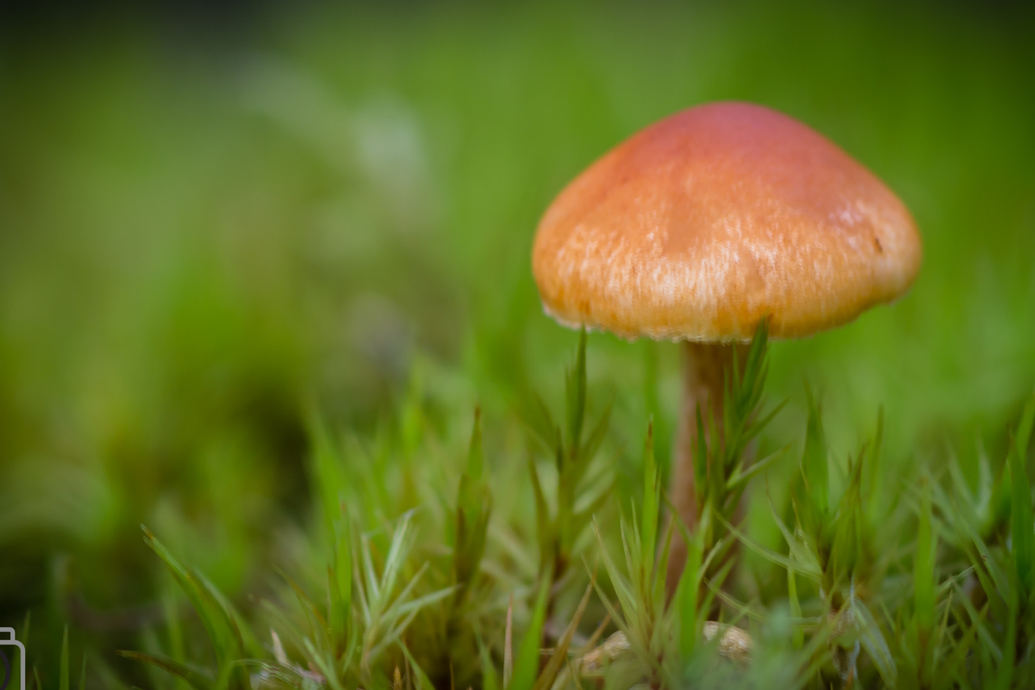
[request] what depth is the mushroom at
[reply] about 6.2 cm
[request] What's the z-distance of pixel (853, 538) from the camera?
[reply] about 6.3 cm
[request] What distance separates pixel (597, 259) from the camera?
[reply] about 6.5 cm
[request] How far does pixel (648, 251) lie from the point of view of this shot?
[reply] about 6.4 cm
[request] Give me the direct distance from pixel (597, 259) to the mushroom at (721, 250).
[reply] about 0.9 cm
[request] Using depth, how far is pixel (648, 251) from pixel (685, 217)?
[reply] about 0.4 cm
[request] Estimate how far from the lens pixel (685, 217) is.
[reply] about 6.4 cm
